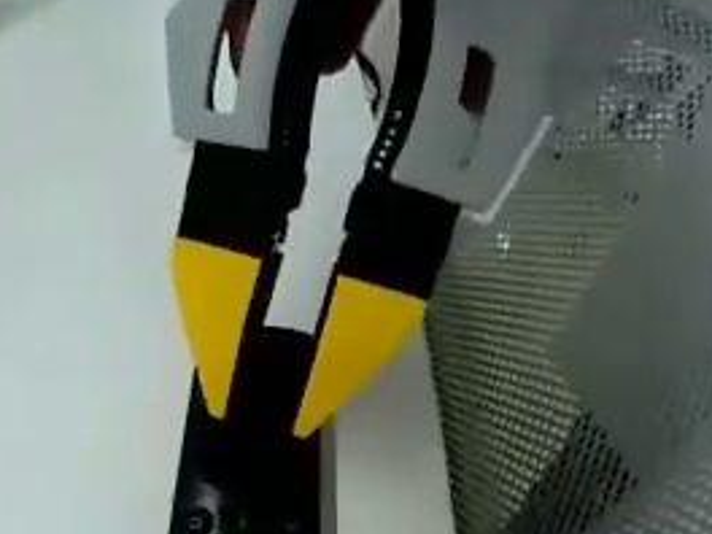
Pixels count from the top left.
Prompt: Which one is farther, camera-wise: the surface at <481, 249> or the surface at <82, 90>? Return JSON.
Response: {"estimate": "surface at <82, 90>"}

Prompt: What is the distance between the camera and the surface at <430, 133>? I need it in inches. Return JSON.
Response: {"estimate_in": 4.6}

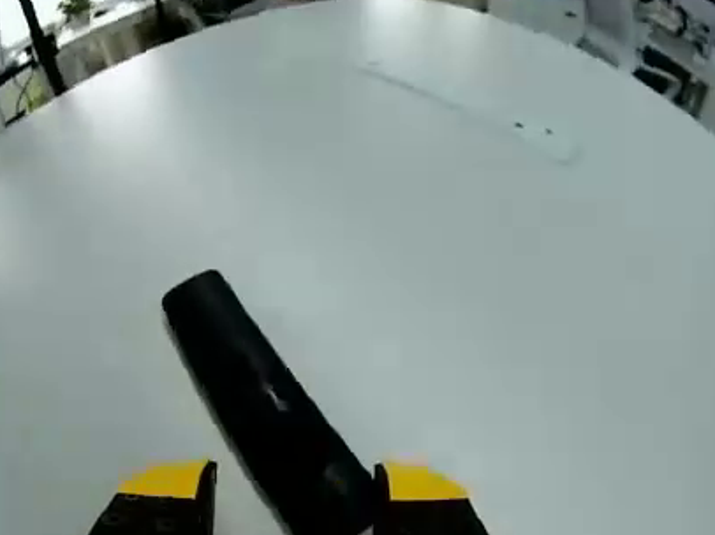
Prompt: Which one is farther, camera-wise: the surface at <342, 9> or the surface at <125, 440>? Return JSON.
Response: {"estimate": "surface at <342, 9>"}

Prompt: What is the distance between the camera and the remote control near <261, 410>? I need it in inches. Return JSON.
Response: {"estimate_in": 5.3}

